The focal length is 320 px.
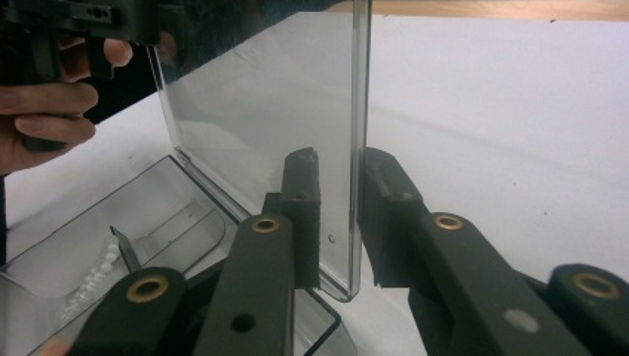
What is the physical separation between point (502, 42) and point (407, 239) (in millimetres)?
309

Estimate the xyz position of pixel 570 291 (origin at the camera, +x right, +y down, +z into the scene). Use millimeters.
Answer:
(43, 19, 54)

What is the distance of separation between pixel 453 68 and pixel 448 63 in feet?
0.05

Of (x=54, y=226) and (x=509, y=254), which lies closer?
(x=509, y=254)

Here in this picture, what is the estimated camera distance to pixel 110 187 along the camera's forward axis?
1.013 feet

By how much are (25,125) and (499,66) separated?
13.86 inches

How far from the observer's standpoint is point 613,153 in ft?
0.59

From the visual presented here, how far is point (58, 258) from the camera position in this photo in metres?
0.21

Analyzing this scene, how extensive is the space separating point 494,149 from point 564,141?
0.127ft

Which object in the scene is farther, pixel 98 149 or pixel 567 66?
pixel 98 149

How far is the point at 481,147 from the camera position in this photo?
8.35 inches

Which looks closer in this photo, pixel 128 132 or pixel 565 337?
pixel 565 337

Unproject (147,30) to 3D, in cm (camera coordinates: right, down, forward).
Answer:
(-9.0, -8.0, 17.4)

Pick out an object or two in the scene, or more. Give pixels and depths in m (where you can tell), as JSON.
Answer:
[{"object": "box", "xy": [156, 215], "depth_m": 0.240}, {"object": "beads", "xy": [92, 279]}]

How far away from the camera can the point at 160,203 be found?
0.24 meters

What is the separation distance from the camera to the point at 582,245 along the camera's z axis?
0.15 meters

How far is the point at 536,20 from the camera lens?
314 mm

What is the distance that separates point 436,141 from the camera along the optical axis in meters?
0.23
